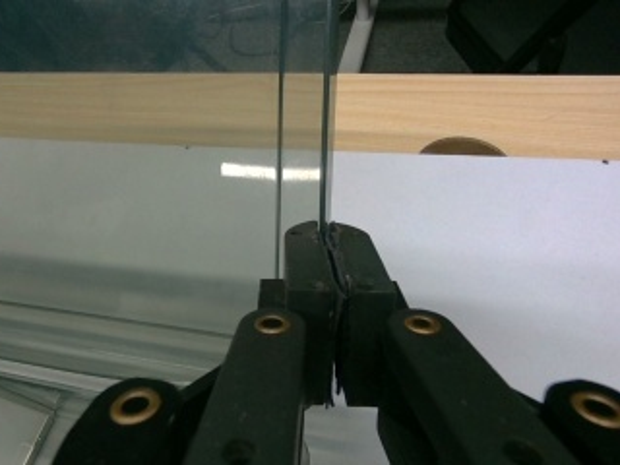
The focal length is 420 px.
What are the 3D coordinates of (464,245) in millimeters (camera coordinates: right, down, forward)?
(62, 5, 174)

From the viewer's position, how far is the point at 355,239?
99 millimetres

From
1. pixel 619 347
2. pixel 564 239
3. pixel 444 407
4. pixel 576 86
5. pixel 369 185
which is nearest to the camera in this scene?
pixel 444 407

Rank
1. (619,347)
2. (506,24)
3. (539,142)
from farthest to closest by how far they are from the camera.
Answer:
(506,24)
(539,142)
(619,347)

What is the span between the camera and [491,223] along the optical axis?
17.8cm

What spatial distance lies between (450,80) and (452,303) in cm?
16.9

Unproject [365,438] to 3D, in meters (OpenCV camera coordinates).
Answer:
(0.018, 0.067, 0.136)

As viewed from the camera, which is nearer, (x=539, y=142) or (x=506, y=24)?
(x=539, y=142)

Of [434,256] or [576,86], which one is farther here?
[576,86]

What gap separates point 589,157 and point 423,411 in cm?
21.8

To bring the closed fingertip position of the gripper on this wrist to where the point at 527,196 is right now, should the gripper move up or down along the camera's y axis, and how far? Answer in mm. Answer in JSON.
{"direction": "up", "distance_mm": 24}

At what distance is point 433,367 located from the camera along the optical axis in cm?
6.3

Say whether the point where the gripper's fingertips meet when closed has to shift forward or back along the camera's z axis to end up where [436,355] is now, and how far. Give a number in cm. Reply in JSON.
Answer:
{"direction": "back", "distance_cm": 4.8}

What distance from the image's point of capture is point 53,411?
14.4cm

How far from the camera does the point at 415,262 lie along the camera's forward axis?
0.563ft

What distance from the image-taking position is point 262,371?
6.1cm

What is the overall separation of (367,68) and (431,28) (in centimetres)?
29.5

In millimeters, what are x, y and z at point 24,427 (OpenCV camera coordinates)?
(-95, 65, 134)

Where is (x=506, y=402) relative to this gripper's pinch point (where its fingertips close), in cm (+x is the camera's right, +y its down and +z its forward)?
(2.3, 1.4, -5.6)

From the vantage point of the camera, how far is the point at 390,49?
1.38 metres

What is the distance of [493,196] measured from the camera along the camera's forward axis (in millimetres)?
185

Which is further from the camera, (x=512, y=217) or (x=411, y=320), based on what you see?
(x=512, y=217)

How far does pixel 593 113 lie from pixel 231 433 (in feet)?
0.88

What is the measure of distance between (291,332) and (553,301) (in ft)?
0.41

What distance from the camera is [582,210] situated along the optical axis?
17.6cm

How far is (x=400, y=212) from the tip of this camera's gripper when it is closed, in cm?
8.4

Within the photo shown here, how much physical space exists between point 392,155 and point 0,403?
0.596ft
